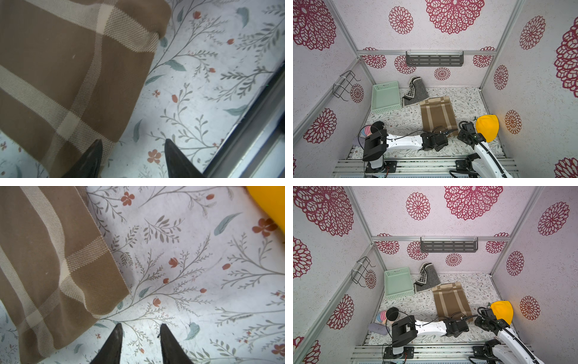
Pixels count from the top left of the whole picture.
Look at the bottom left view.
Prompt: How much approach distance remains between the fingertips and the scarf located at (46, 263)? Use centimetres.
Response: About 8.3 cm

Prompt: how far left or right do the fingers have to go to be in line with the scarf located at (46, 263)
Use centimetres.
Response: Left 15.1 cm

